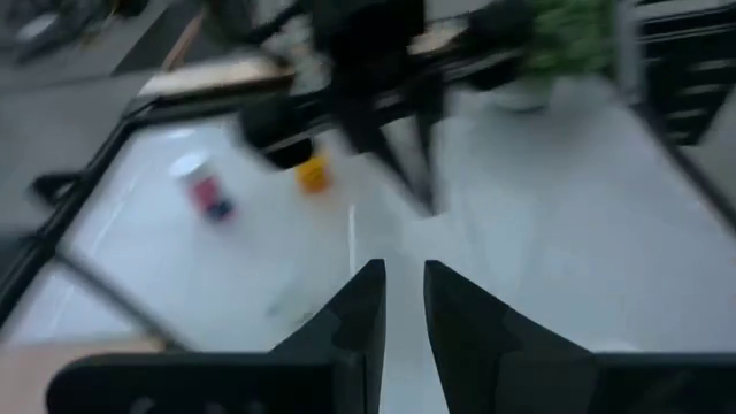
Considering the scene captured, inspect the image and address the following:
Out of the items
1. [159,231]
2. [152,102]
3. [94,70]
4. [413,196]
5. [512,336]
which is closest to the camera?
[512,336]

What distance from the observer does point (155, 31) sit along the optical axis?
10.139ft

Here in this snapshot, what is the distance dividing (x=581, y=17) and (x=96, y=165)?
636 millimetres

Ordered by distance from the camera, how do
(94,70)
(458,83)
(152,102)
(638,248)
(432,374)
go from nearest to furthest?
1. (458,83)
2. (432,374)
3. (638,248)
4. (152,102)
5. (94,70)

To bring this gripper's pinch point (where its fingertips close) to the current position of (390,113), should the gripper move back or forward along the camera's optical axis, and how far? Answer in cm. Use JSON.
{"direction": "forward", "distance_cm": 10.9}

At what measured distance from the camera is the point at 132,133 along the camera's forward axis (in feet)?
1.929

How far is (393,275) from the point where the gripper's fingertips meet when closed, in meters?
0.247

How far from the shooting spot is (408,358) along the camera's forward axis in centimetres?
30.1

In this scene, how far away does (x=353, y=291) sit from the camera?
8.3 cm

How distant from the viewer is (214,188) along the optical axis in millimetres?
409

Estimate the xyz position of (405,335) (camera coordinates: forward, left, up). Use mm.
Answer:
(314, -29, -105)

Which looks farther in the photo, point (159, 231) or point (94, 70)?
point (94, 70)

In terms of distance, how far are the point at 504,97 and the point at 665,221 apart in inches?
8.40

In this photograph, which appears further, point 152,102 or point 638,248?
point 152,102

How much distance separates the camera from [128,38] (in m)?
3.086

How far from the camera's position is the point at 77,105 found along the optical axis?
2.451 meters

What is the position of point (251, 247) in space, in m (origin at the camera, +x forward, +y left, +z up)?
(0.402, 0.130, -0.040)

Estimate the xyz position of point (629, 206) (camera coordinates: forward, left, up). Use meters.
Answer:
(0.363, -0.254, 0.004)

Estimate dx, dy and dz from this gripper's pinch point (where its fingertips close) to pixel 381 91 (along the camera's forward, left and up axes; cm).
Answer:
(10.8, 0.4, 8.9)

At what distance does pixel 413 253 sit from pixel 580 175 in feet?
0.665

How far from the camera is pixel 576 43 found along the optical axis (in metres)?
0.378

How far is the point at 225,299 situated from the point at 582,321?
0.320 meters

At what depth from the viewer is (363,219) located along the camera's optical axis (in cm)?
40.4

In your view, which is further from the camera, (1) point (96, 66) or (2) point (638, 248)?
(1) point (96, 66)

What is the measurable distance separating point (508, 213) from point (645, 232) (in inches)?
4.77

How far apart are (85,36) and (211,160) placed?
3.866 metres

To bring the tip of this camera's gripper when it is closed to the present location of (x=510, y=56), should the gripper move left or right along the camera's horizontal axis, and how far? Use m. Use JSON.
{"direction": "right", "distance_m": 0.077}
